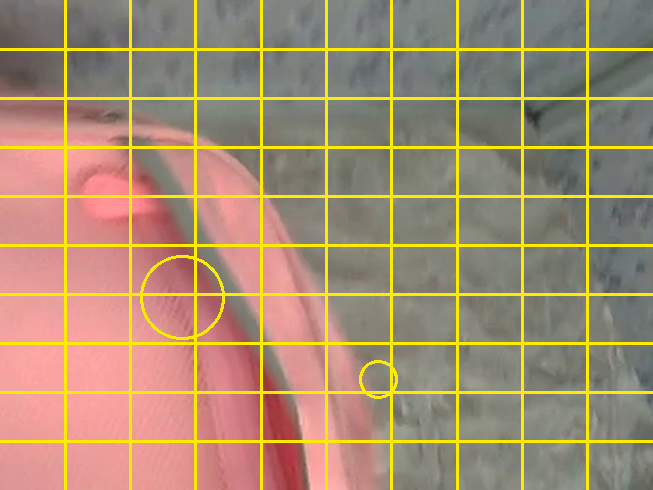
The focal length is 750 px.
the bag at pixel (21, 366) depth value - 215 mm
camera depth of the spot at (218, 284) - 264 mm
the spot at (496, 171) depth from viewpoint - 704 mm
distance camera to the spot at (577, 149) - 828 mm
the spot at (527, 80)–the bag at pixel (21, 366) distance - 640 mm
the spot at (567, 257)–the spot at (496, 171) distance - 110 mm
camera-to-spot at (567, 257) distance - 731 mm
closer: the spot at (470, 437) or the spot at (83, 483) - the spot at (83, 483)
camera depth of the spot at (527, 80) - 755 mm
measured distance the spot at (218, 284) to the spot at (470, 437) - 339 mm
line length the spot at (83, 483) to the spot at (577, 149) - 720 mm
